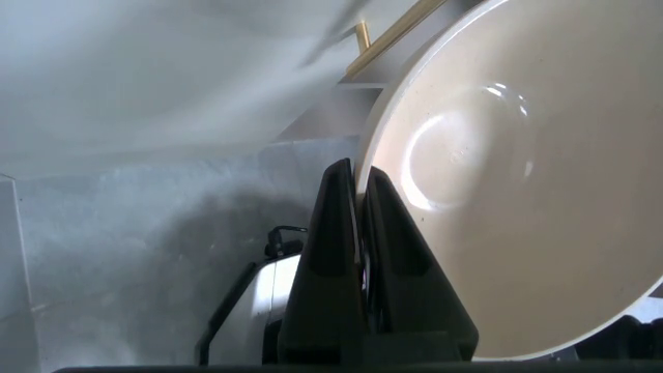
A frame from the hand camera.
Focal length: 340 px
more remote of pixel x=539, y=61 and pixel x=537, y=269 - Pixel x=537, y=269.
more remote of pixel x=71, y=325 and pixel x=593, y=297 - Pixel x=71, y=325.
more remote of pixel x=247, y=96 and pixel x=621, y=291 - Pixel x=247, y=96.
pixel x=598, y=123 range from camera - 15cm.
line length pixel x=593, y=297 to pixel x=598, y=123 - 8cm.
3D distance between pixel x=71, y=325 and pixel x=247, y=96 - 52cm.
est. distance pixel x=621, y=291 to pixel x=539, y=61 - 10cm.
